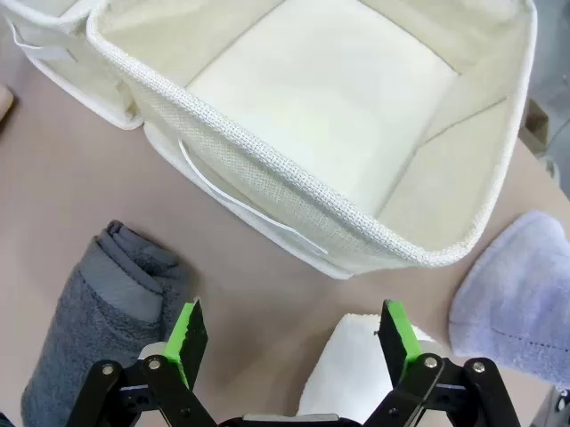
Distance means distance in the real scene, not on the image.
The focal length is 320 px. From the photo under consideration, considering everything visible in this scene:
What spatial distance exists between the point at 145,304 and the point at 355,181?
0.189m

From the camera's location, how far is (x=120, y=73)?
13.0cm

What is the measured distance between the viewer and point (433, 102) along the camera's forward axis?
0.294 meters

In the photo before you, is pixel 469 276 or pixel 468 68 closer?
pixel 469 276

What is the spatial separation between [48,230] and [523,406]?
21.15 inches

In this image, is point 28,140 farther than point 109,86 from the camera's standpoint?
Yes

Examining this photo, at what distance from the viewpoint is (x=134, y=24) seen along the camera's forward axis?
0.149 metres

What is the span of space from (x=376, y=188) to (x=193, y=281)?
16.9 centimetres

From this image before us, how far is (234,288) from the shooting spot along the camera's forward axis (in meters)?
0.245

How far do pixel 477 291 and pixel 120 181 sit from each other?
31.2cm

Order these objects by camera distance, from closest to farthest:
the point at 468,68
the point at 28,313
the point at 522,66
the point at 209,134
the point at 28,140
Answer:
the point at 209,134 < the point at 522,66 < the point at 28,313 < the point at 28,140 < the point at 468,68

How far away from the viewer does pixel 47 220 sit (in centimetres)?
23.1

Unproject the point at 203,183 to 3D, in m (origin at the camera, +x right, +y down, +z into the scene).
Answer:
(-0.063, -0.029, 0.244)

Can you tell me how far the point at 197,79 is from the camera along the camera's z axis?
266mm

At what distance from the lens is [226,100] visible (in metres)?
0.267

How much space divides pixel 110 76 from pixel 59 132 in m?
0.129

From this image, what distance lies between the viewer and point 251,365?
0.237m

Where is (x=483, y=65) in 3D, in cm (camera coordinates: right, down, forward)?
(18.5, -14.6, 23.9)

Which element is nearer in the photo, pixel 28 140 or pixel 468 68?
pixel 28 140

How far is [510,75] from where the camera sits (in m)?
0.164

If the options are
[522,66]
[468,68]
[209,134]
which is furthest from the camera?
[468,68]

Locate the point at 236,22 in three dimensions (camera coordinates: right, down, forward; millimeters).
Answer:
(-44, -178, 251)

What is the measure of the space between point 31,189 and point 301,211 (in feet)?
0.851
